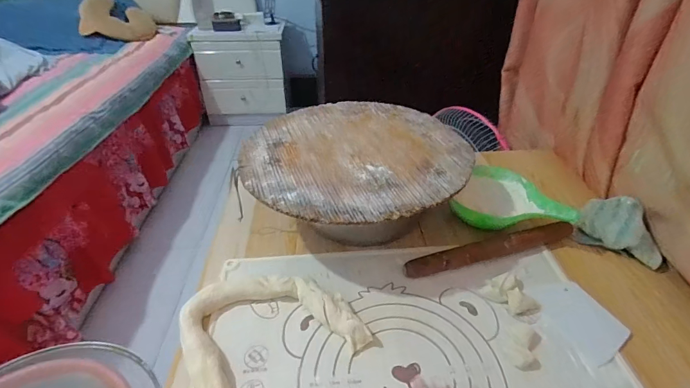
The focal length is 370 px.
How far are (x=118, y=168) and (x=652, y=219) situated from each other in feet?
4.635

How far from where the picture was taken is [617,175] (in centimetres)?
65.1

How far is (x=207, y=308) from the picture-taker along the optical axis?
49.1 centimetres

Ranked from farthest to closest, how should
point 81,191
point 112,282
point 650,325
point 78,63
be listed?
point 78,63 > point 112,282 > point 81,191 > point 650,325

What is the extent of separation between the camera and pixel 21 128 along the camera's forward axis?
102.9 centimetres

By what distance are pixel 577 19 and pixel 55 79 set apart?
5.203 feet

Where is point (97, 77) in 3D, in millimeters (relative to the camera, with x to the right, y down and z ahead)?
(-903, -425, 1356)

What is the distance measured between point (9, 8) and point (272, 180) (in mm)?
2151

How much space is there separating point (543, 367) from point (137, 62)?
168.0 cm

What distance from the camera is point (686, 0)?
0.480 m

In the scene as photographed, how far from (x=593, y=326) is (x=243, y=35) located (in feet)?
6.199

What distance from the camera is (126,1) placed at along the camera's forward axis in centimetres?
185.6

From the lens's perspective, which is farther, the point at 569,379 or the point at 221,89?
the point at 221,89

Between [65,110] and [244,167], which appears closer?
[244,167]

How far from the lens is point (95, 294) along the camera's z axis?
1112 millimetres

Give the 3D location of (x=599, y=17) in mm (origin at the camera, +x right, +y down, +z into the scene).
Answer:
(432, -299, 631)

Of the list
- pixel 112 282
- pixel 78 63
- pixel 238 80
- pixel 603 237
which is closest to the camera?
pixel 603 237

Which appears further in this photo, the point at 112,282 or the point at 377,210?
the point at 112,282

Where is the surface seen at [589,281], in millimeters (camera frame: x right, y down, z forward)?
(354, 126, 539)

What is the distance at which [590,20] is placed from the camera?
65.5 cm

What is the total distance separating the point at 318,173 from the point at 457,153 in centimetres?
22.1

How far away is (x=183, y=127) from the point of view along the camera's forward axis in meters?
1.697

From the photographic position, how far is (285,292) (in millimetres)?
503
